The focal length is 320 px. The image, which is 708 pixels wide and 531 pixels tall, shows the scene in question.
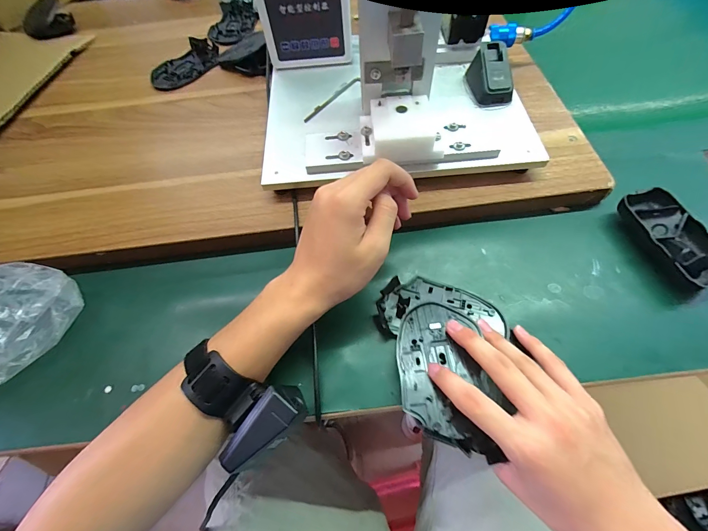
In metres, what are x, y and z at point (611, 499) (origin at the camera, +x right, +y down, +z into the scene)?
(0.161, 0.146, 0.204)

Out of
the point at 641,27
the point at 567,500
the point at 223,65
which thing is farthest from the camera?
the point at 641,27

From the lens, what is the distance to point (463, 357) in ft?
0.910

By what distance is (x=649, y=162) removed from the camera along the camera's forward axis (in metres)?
0.392

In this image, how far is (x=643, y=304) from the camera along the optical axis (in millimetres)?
314

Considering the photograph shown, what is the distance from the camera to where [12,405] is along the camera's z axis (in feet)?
0.969

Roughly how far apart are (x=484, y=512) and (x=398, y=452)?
610mm

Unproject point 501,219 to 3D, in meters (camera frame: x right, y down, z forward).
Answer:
(0.166, -0.051, 0.364)

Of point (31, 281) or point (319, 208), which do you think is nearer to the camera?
point (319, 208)

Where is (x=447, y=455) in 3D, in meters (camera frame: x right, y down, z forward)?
(0.122, 0.247, 0.423)

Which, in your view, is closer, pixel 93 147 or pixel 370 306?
pixel 370 306

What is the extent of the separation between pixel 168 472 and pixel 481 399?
0.229 meters

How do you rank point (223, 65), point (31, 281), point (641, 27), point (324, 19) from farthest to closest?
point (641, 27), point (223, 65), point (324, 19), point (31, 281)

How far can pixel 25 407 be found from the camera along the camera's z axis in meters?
0.296

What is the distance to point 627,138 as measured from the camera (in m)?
0.416

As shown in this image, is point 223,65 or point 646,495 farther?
point 223,65

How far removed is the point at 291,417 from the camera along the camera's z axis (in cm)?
23.4

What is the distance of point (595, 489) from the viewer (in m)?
0.204

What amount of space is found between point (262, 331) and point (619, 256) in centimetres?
36.1

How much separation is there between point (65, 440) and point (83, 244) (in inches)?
7.68

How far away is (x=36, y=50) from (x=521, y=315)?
2.906 ft

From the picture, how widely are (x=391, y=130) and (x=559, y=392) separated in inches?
10.26

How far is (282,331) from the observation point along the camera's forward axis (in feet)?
0.830
